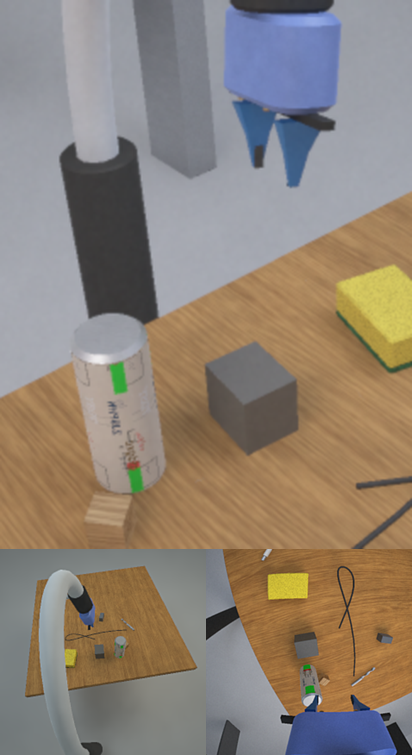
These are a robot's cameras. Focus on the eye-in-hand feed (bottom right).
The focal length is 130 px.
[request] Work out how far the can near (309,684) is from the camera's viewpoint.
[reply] 325 mm
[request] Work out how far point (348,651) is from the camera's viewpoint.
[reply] 406 mm
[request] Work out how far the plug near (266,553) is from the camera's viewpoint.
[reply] 246 mm
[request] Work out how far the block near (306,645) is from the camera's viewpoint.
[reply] 325 mm
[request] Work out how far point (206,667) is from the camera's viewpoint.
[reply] 1062 mm
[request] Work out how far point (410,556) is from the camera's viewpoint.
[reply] 256 mm
